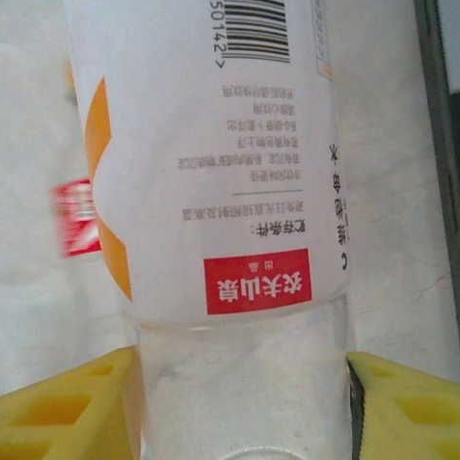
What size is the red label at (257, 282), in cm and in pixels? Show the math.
True size ≈ 2.0 cm
Endpoints: (207, 287), (309, 277)
Size in pixels = √((309 - 207)² + (287 - 277)²) = 102 px
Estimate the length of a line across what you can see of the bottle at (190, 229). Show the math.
True size ≈ 5.3 cm
Endpoints: (101, 239), (347, 212)
Size in pixels = √((347 - 101)² + (239 - 212)²) = 247 px
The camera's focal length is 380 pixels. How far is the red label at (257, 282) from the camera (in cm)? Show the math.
Depth = focal length × true size / size in pixels = 380 × 2.0 / 102 = 7.5 cm
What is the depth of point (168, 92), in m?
0.07
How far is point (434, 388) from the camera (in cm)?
7.1
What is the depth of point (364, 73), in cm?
18.0
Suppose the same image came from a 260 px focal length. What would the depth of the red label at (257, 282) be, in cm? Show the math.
Depth = focal length × true size / size in pixels = 260 × 2.0 / 102 = 5.1 cm
